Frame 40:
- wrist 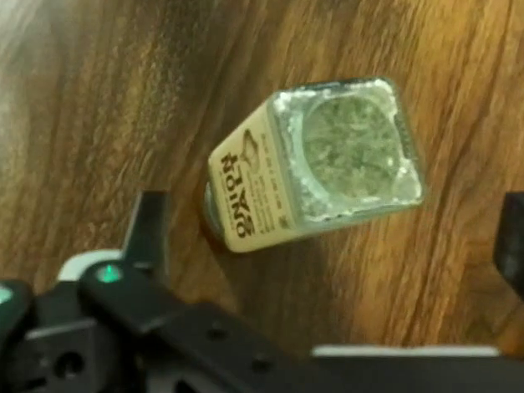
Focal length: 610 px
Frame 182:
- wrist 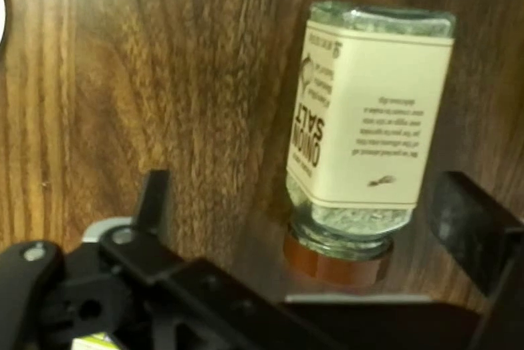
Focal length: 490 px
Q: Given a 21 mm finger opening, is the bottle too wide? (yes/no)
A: Yes.
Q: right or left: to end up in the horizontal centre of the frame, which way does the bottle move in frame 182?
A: Left.
